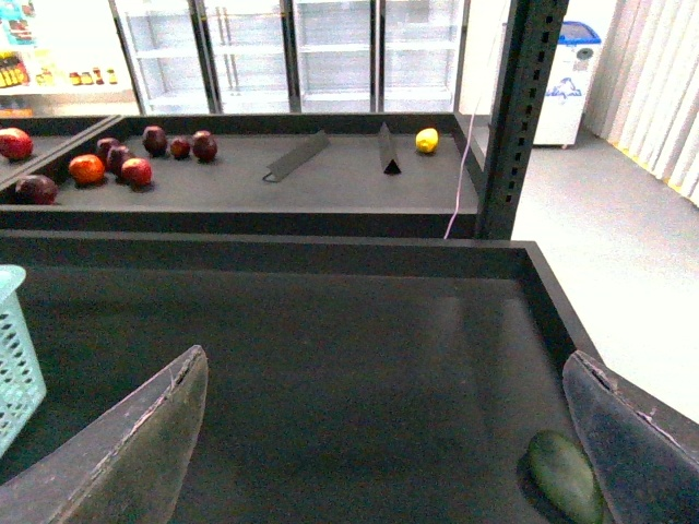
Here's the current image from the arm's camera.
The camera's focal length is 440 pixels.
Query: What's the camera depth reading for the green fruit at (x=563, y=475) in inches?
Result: ~17.5 inches
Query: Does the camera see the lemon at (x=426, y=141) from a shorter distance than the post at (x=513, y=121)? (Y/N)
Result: N
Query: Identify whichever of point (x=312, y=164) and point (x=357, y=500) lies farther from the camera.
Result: point (x=312, y=164)
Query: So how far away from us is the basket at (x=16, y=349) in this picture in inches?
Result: ~20.1 inches
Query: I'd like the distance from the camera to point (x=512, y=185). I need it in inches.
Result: ~29.2 inches
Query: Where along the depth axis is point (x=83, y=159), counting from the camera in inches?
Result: ~46.3 inches
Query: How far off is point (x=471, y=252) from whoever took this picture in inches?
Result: ~30.9 inches
